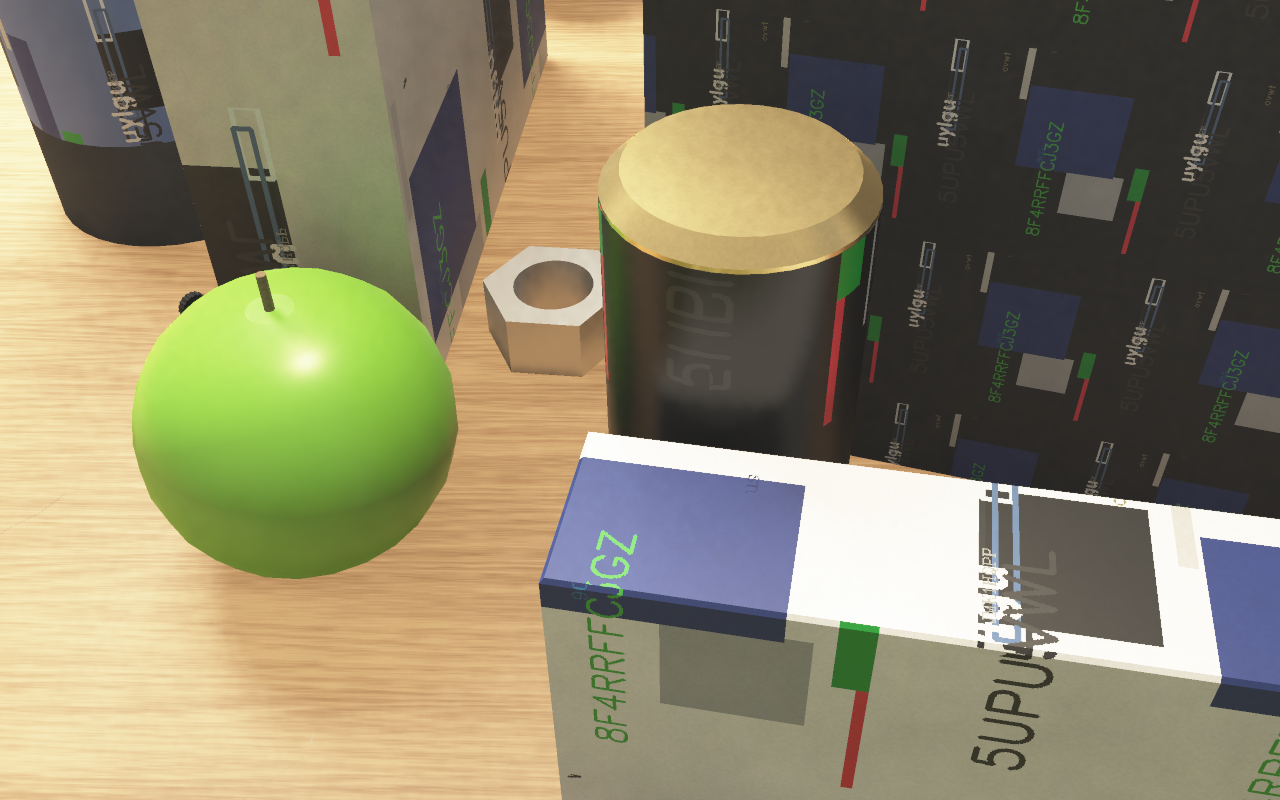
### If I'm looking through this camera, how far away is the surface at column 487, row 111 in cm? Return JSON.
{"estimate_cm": 44.2}

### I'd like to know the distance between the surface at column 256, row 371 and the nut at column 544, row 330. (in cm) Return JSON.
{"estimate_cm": 11.0}

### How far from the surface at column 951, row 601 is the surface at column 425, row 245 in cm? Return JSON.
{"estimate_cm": 20.7}

